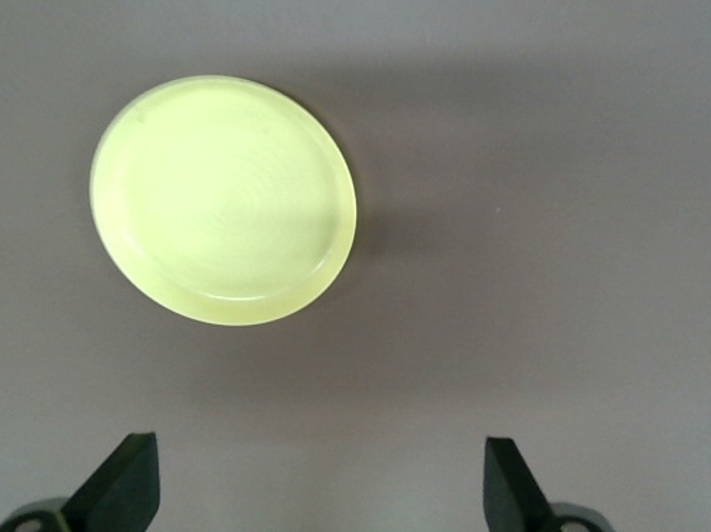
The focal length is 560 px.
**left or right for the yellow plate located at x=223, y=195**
Left.

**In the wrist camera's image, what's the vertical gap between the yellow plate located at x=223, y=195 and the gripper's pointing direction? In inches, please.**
Up 2.7 inches.

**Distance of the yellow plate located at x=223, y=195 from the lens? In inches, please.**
15.8 inches.

